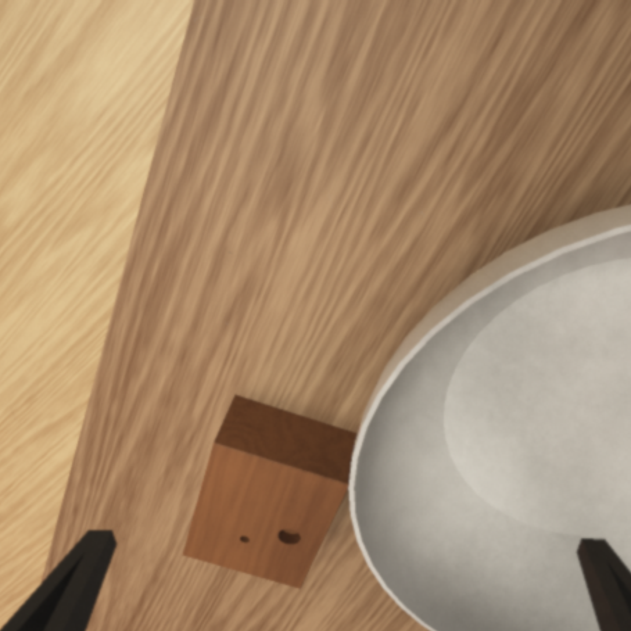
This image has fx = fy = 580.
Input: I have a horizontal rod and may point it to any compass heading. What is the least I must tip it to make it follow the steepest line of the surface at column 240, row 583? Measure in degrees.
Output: Around 0°.
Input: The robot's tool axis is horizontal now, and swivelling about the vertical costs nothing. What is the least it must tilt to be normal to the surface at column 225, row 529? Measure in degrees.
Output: Around 90°.
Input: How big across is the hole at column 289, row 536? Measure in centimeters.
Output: Around 1.0 cm.
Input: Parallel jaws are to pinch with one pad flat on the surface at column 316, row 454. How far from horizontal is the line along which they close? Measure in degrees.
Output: Around 0°.
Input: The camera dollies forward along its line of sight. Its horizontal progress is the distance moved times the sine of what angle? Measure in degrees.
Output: Around 31°.
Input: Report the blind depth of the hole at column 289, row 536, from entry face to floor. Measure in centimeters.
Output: Around 0.6 cm.
